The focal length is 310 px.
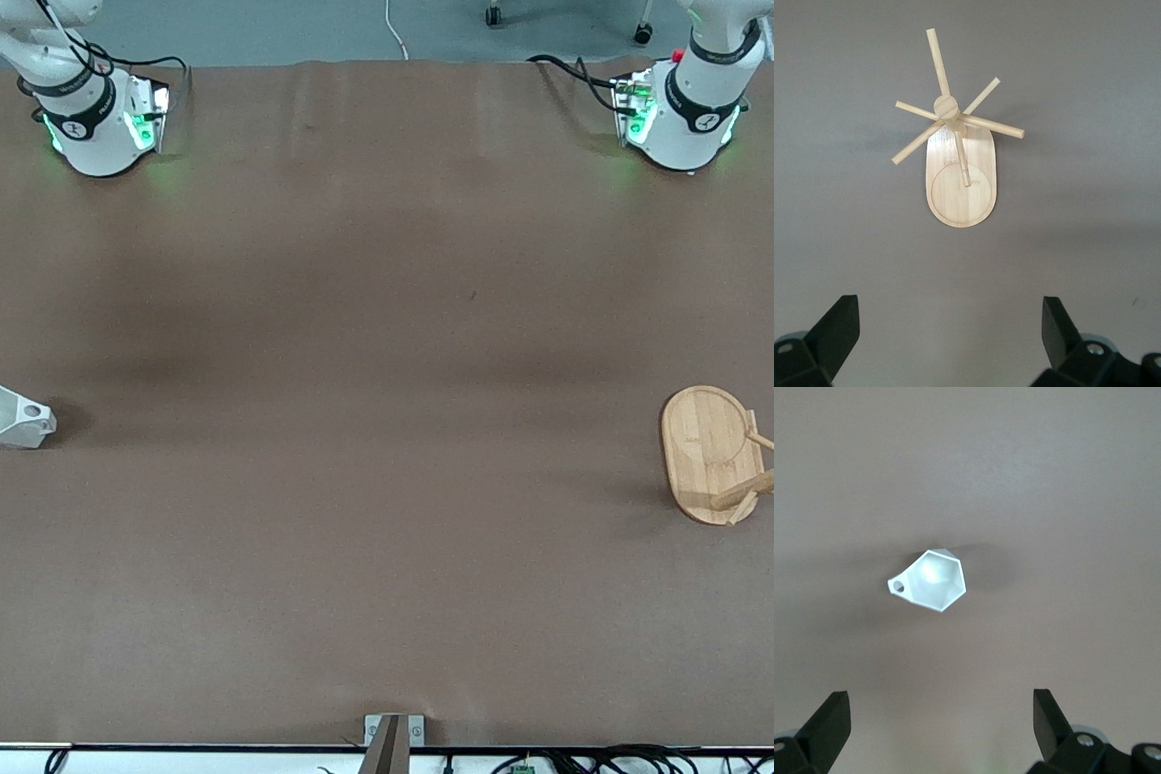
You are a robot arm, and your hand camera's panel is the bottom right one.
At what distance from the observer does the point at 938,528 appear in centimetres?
50.3

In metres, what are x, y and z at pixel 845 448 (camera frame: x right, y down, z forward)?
(-0.186, -0.202, 0.470)

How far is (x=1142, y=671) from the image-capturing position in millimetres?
575

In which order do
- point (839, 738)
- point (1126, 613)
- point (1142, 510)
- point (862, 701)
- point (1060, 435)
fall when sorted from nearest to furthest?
point (839, 738), point (1060, 435), point (1142, 510), point (1126, 613), point (862, 701)

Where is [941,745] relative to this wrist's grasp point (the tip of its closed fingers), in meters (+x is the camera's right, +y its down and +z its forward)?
(-0.038, 0.264, 0.446)

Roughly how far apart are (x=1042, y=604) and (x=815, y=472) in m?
0.424

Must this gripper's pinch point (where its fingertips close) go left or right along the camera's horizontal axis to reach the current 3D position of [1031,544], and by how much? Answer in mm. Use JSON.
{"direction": "right", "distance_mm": 117}

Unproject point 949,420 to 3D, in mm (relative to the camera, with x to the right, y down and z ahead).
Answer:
(-27, -239, 463)

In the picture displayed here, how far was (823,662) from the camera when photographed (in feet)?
1.832

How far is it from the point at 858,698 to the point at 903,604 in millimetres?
208

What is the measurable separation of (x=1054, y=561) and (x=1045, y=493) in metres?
0.110

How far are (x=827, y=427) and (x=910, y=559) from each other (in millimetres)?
234

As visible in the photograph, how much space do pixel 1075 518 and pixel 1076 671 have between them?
27.8cm

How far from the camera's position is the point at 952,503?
0.494 metres

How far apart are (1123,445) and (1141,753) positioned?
0.496 metres

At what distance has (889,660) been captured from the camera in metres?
0.561

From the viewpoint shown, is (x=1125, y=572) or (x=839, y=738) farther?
(x=1125, y=572)

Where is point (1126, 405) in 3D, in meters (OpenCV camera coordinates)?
(0.236, -0.260, 0.462)

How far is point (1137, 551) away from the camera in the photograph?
0.518 m

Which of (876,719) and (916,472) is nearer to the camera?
(916,472)

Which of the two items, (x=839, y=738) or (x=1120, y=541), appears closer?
(x=839, y=738)

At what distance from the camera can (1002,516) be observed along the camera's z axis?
0.501 m

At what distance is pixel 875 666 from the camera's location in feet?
1.846

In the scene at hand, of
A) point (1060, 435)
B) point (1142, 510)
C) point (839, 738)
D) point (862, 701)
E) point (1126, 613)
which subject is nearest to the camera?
point (839, 738)

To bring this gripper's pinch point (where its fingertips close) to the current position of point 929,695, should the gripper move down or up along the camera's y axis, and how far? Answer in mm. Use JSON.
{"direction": "down", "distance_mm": 154}

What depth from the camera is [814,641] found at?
54.8 centimetres

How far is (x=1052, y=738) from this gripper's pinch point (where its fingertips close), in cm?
6.5
